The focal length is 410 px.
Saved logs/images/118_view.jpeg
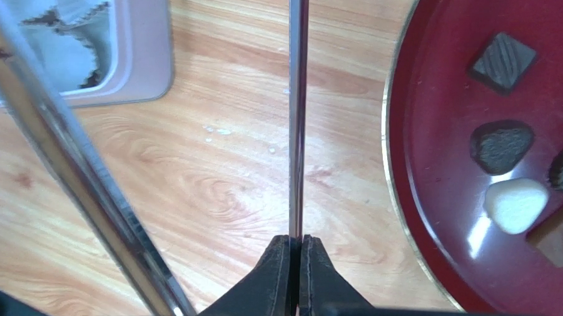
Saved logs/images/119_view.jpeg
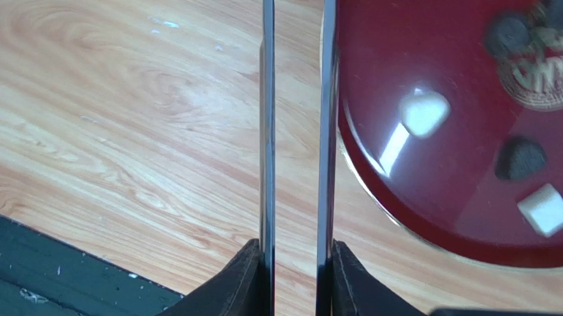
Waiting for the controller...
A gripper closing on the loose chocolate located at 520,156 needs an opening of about 30 mm.
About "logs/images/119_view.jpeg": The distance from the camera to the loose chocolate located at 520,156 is 287 mm.
